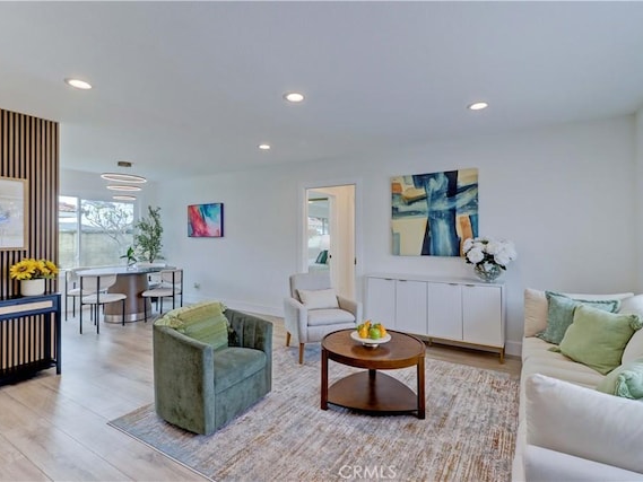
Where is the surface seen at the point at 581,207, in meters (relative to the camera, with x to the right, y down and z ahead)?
(2.68, -0.35, 3.63)

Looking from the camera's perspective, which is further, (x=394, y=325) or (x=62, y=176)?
(x=62, y=176)

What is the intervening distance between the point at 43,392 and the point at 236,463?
206 centimetres

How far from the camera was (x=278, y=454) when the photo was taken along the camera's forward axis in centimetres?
214

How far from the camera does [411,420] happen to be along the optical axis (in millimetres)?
2537

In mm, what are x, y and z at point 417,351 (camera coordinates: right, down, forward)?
(712, 822, 2594)

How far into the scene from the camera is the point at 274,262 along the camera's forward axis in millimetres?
5769

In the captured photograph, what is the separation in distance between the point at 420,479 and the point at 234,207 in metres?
5.15

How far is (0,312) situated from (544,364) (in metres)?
4.29

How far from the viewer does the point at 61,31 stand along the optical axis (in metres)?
1.92

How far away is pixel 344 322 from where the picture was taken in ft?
12.3

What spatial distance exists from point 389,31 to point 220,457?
2665 millimetres

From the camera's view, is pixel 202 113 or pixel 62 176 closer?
pixel 202 113

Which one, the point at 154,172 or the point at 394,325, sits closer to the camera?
the point at 394,325

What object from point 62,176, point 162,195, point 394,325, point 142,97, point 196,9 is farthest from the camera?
point 162,195

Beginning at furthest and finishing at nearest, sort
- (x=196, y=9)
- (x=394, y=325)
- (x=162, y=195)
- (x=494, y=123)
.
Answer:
1. (x=162, y=195)
2. (x=394, y=325)
3. (x=494, y=123)
4. (x=196, y=9)

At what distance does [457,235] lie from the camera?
4.21m

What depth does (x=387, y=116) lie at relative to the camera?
3.37 meters

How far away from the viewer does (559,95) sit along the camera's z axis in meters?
2.86

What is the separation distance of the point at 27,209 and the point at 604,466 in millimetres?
4410

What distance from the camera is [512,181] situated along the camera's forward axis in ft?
13.0

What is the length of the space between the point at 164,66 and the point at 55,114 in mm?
1764

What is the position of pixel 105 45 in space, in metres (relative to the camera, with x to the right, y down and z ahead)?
(-1.29, -1.16, 2.06)
